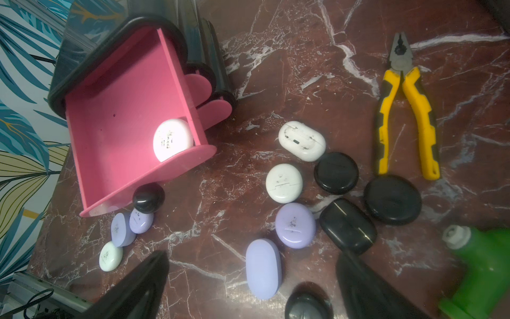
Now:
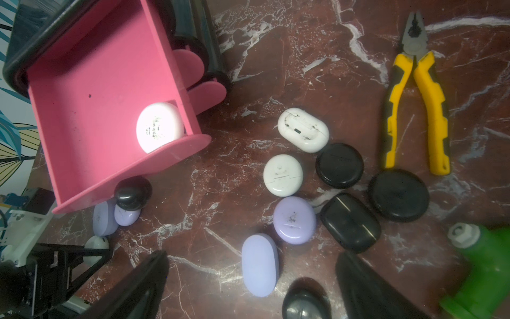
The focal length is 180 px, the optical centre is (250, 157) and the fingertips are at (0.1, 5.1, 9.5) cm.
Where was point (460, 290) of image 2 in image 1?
[456, 292]
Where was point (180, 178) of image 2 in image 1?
[190, 188]
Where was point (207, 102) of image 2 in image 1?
[215, 118]
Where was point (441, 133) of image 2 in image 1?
[429, 140]
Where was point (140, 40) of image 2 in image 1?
[157, 68]
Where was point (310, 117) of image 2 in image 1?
[307, 129]
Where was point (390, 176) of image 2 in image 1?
[383, 181]
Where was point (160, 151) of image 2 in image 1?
[172, 160]
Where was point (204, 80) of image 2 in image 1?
[212, 99]
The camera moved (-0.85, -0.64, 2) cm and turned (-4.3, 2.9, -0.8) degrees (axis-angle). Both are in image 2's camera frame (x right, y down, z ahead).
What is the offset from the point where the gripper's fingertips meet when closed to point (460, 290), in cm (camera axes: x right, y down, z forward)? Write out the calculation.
Same point in image 1: (456, 292)
Lens distortion: small
Without the rotation = (456, 292) rotated by (4.3, -2.9, 0.8) degrees = (425, 268)
Shift in x = 425 - 460 = -35 px
Pixels from centre = 425 - 250 = 175 px
Depth = (focal length * move right - pixels from centre * move ahead) / shift = (180 * (-0.85) - 175 * 2) / (-35) = (-153 - 350) / (-35) = -503 / (-35) = 14.4 cm
Right of the camera ≈ 16.9 cm
Down from the camera ≈ 10.0 cm
From the fingertips = (right, down, depth) - fingertips = (16.9, 10.0, 14.4) - (0.1, 5.1, 9.5) = (16.8, 4.9, 4.9) cm
If I closed now, would that point be between the fingertips? no
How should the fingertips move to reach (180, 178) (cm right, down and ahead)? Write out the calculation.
Same point in image 1: (190, 188)
Lens distortion: small
Without the rotation = (190, 188) rotated by (4.3, -2.9, 0.8) degrees = (180, 174)
Shift in y = 174 - 178 = -4 px, too small to triangulate
Estimated depth ≈ 30.1 cm
Right of the camera ≈ -11.7 cm
Down from the camera ≈ 3.3 cm
From the fingertips = (right, down, depth) - fingertips = (-11.7, 3.3, 30.1) - (0.1, 5.1, 9.5) = (-11.8, -1.8, 20.6) cm
If I closed now, would that point be between the fingertips? no
